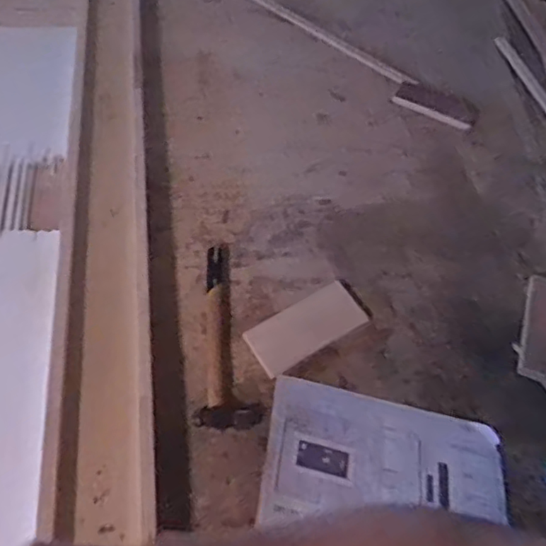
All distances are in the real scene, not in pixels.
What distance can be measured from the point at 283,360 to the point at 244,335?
6.5cm

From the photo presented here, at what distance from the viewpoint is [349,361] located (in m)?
0.85

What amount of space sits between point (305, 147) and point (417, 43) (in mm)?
444

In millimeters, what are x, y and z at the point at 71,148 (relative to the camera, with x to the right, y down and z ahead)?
(-363, -222, 950)

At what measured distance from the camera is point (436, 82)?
127.4 cm

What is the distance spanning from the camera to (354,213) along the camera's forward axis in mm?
1003

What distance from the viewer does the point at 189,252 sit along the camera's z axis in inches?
35.79

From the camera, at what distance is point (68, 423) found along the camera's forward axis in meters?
0.71

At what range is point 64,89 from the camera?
3.195 ft

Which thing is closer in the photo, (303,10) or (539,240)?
(539,240)

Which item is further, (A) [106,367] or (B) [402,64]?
(B) [402,64]

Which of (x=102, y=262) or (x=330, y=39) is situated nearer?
(x=102, y=262)

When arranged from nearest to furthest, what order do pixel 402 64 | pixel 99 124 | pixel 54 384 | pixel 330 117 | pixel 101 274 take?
1. pixel 54 384
2. pixel 101 274
3. pixel 99 124
4. pixel 330 117
5. pixel 402 64

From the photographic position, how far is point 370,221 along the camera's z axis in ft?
3.26

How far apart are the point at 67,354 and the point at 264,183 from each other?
0.46 meters

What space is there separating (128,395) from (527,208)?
2.533ft

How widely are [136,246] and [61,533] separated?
37.6 cm

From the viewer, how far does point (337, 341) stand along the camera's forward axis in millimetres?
861

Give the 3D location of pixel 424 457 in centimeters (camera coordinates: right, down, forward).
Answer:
(18.7, 22.8, 79.9)

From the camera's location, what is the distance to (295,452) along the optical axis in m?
0.78

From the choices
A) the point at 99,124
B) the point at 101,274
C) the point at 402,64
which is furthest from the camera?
the point at 402,64

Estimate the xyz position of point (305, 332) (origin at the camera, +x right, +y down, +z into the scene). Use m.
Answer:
(0.043, 0.083, 0.863)

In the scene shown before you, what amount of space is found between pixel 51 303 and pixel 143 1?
0.76 meters
